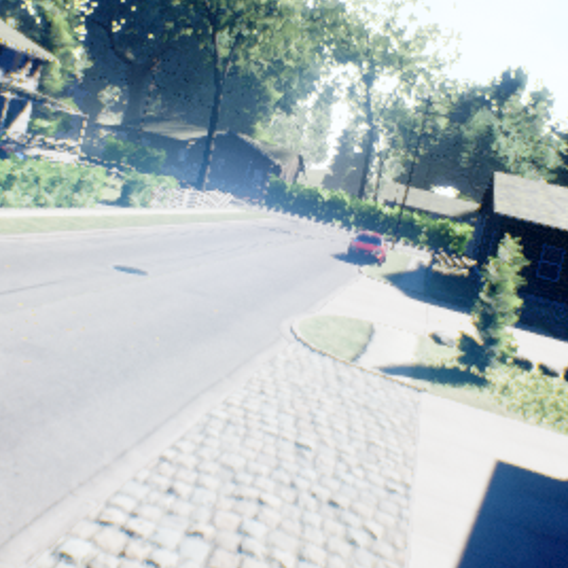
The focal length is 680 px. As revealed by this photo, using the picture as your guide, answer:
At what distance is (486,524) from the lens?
9758 mm

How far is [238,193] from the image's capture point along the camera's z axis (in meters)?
75.7

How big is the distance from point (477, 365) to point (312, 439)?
8.22 metres

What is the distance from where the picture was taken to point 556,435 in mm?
14691

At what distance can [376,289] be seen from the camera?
1132 inches

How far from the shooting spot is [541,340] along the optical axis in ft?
87.9

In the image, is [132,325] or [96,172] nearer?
[132,325]

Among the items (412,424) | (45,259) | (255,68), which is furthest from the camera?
(255,68)

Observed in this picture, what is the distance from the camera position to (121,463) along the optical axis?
8772 millimetres

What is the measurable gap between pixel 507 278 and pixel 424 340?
12.7 feet

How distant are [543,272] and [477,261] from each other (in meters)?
4.36

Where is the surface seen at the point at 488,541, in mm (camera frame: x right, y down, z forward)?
(2632, 3195, 9294)

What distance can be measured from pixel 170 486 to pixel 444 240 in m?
58.7

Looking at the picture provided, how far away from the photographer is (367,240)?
38.1m

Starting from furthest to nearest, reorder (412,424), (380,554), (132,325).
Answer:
(132,325)
(412,424)
(380,554)

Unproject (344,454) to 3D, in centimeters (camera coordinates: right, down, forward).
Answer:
(93, 247, 1075)

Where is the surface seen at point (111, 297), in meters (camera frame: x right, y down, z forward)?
(-4.08, 0.22, 16.49)

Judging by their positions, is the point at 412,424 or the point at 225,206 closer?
the point at 412,424

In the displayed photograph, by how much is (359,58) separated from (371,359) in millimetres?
65430

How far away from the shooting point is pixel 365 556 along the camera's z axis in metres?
8.15

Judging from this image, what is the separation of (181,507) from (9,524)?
1.84 metres

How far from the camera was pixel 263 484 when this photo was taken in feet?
29.8
